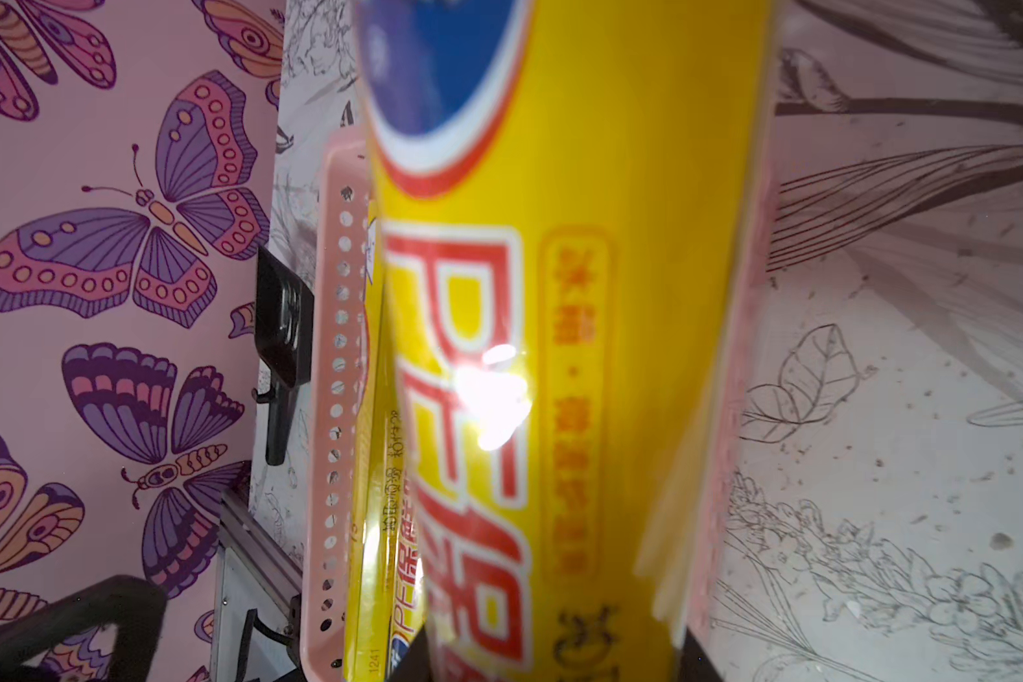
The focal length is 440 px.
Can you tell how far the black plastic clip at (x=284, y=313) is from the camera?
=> 46.2 centimetres
